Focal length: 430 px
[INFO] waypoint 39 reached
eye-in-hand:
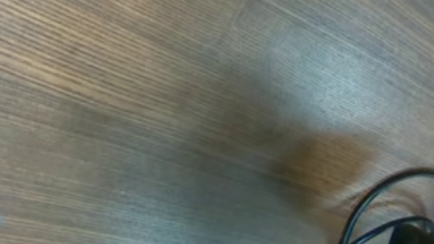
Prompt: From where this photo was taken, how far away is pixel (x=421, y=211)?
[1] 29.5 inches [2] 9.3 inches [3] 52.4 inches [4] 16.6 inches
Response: [4] 16.6 inches

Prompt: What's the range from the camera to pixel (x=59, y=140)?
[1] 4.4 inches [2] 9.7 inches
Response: [2] 9.7 inches

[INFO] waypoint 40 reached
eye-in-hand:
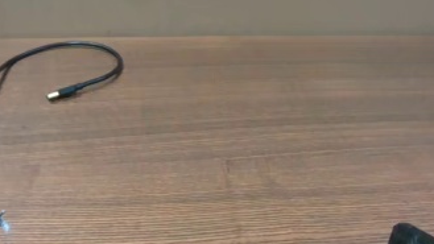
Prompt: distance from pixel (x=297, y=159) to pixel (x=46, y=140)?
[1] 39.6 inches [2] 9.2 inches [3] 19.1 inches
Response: [2] 9.2 inches

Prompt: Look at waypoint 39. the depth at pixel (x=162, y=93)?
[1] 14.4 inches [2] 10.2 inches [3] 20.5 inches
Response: [2] 10.2 inches

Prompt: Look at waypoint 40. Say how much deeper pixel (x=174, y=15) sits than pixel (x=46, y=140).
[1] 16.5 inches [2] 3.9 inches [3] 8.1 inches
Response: [3] 8.1 inches

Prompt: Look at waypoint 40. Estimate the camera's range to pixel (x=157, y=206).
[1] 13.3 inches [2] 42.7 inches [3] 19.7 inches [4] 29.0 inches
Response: [1] 13.3 inches

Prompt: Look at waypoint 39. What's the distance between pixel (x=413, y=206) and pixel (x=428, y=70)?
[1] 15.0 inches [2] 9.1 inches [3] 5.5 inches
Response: [3] 5.5 inches

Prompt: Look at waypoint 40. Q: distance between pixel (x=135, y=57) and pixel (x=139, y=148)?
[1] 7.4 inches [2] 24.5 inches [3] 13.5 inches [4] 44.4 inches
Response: [1] 7.4 inches

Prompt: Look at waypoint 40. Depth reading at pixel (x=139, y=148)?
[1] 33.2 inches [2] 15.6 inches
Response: [2] 15.6 inches

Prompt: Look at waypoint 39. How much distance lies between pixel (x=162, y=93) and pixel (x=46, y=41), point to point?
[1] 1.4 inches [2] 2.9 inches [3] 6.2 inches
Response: [2] 2.9 inches

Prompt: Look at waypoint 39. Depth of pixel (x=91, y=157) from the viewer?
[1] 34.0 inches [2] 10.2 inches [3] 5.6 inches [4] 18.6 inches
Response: [2] 10.2 inches

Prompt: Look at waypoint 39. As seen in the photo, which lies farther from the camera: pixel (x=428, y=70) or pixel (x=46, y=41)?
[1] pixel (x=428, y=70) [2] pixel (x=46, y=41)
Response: [1] pixel (x=428, y=70)

